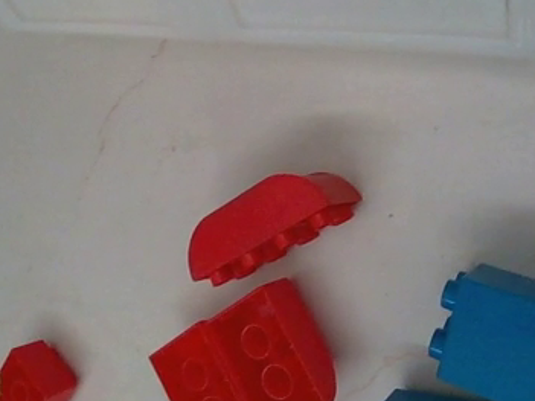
**Question:** Would panning the wrist camera slightly right bring the red lego brick @ column 40, row 381 nearer the image centre?
[a] no [b] yes
**Answer:** [a] no

**Question:** Scanning the gripper left-to-right across the camera view, does it line up with the red lego brick @ column 40, row 381 before or after crossing where it is now?
[a] before [b] after
**Answer:** [a] before

